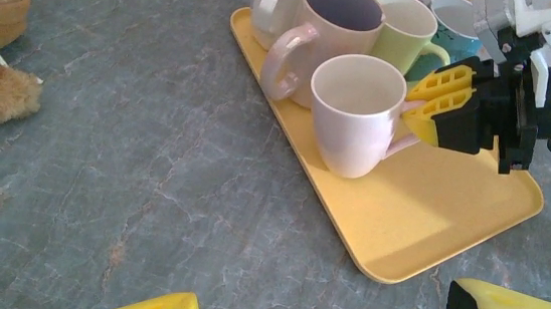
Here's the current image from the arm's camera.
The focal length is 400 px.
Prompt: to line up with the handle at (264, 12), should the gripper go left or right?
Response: left

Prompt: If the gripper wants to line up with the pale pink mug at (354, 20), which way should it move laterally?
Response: right

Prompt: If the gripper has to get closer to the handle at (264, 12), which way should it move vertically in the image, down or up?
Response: up

